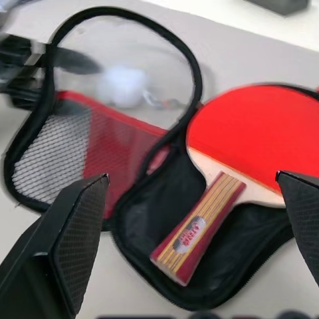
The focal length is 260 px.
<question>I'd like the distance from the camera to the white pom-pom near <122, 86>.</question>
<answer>About 31 cm</answer>
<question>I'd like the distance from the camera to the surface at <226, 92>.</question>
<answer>About 31 cm</answer>
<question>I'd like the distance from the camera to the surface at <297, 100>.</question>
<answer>About 30 cm</answer>
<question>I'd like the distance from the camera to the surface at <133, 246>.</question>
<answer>About 20 cm</answer>
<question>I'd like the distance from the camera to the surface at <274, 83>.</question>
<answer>About 34 cm</answer>
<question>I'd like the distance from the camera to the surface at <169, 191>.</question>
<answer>About 23 cm</answer>
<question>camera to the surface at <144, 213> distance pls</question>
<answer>About 22 cm</answer>
